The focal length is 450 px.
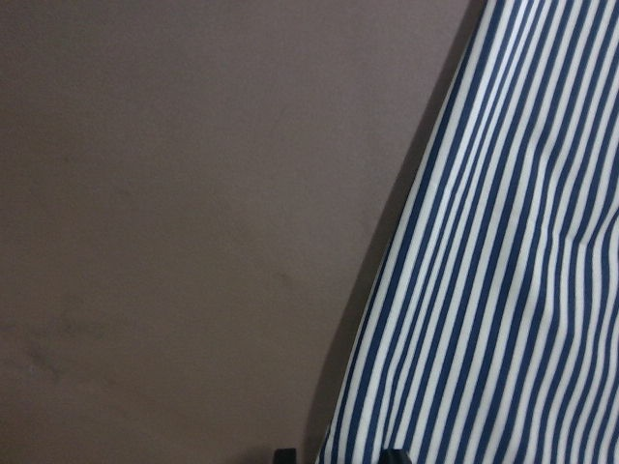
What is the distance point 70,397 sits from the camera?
15.3 centimetres

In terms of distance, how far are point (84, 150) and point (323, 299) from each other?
0.098 m

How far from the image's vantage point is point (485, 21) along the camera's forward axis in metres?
0.168

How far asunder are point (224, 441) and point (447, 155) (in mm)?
130

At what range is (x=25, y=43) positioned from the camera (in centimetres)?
15.2

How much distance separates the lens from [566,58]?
17.3 centimetres

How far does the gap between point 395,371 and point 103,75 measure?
146mm

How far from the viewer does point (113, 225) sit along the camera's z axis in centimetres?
15.5

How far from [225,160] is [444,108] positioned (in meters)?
0.083

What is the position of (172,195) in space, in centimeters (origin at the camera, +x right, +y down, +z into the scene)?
(-4.8, -1.4, 15.7)

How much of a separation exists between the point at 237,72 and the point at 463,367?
0.135m

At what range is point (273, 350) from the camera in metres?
0.160

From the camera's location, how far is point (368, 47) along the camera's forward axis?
164 mm

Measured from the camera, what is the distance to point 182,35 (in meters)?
0.157

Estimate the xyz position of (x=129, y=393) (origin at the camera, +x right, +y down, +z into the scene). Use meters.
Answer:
(-0.062, 0.055, 0.155)

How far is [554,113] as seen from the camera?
172mm

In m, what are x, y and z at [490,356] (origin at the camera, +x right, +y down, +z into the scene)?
(0.067, 0.045, 0.166)

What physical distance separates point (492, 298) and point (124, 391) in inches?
5.35
